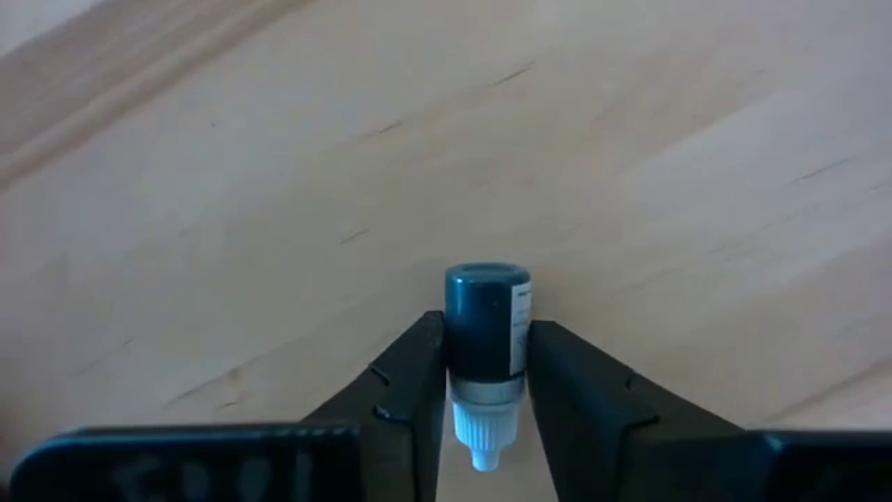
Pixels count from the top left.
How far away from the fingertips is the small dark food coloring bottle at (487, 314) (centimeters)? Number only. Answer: 1.2
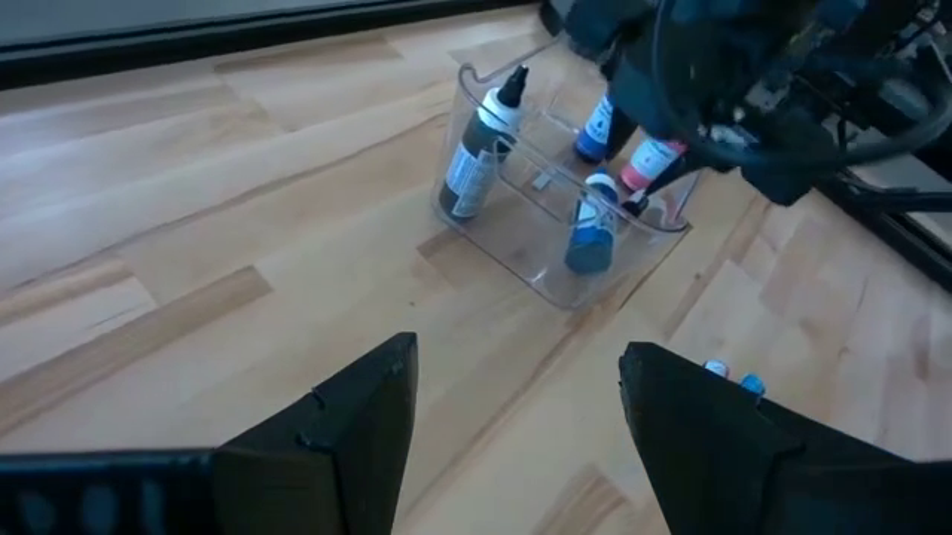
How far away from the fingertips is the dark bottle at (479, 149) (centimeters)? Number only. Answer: 23.1
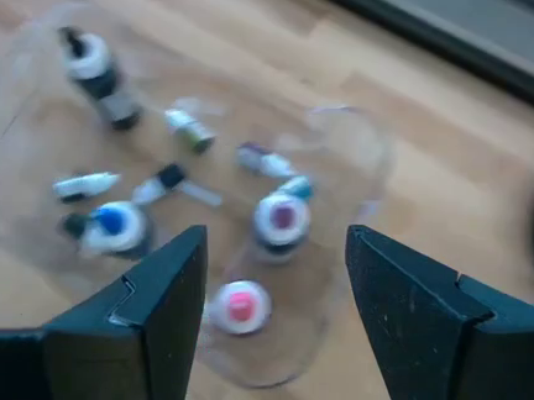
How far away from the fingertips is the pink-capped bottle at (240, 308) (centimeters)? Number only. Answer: 11.7
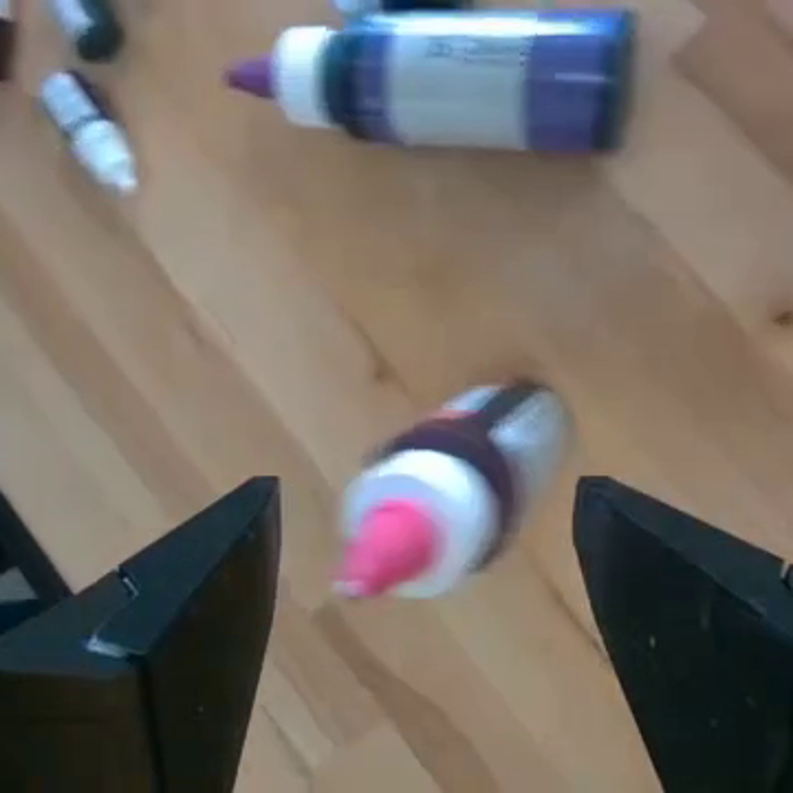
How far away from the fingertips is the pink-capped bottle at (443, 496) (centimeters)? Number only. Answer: 2.6
